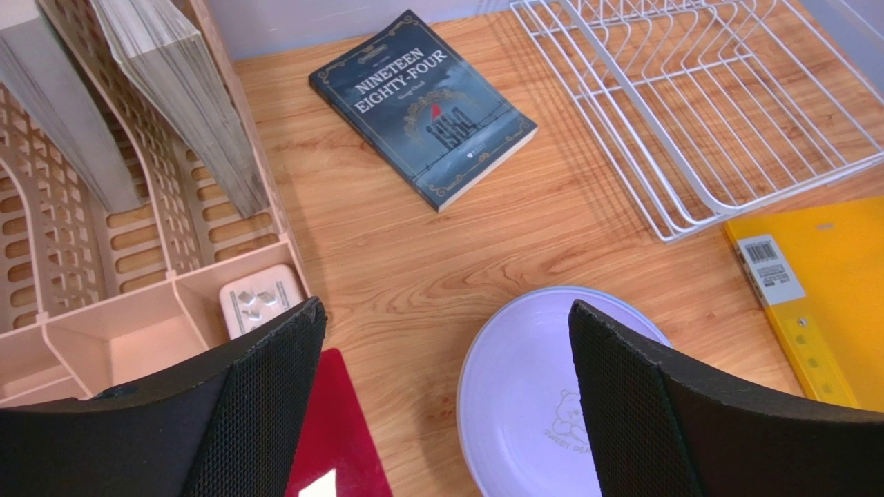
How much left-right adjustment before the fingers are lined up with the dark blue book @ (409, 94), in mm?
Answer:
Around 44 mm to the left.
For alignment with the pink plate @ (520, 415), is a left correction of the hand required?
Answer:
no
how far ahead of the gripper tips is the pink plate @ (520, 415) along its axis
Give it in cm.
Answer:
5.6 cm from the fingertips.
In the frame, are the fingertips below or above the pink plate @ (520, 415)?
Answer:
In the frame, the fingertips are above the pink plate @ (520, 415).
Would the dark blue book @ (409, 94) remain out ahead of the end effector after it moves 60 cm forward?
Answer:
no
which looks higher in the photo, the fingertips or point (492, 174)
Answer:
In the photo, point (492, 174) appears higher than the fingertips.
